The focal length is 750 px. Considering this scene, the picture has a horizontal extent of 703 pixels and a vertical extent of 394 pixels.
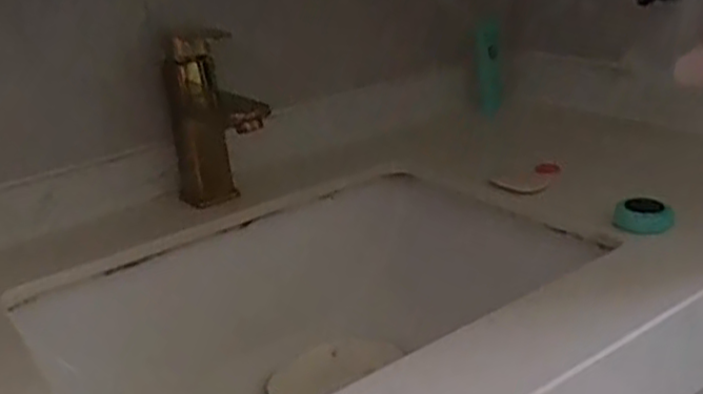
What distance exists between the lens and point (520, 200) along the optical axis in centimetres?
69.7

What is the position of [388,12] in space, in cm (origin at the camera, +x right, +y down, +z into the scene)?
(3.9, -19.2, 78.3)

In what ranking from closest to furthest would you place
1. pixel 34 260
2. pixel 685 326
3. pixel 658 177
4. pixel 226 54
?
pixel 685 326
pixel 34 260
pixel 658 177
pixel 226 54

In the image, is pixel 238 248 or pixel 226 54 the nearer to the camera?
pixel 238 248

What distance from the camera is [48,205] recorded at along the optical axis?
0.73m

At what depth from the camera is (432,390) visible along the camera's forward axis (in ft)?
1.48

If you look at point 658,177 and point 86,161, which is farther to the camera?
point 658,177

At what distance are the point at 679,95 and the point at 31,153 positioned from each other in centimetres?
63.1

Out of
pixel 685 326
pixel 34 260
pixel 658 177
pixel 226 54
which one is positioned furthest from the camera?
pixel 226 54

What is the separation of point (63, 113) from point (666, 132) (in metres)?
0.62

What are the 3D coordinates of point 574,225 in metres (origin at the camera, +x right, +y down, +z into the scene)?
(0.192, 0.025, 0.652)

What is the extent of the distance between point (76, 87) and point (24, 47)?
5.8 centimetres

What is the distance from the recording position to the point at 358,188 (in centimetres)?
80.3

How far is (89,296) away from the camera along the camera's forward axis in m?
0.68

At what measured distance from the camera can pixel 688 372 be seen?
52.3 cm

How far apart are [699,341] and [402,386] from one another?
213mm

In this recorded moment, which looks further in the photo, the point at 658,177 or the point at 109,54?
the point at 658,177

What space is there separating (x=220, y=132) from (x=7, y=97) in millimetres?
198

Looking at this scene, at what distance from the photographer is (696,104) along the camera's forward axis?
0.75 meters

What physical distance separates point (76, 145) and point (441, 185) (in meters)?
0.36

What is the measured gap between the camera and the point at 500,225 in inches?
28.82

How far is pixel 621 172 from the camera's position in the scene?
89.4 cm

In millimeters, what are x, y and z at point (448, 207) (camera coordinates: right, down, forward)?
(98, 11, 763)
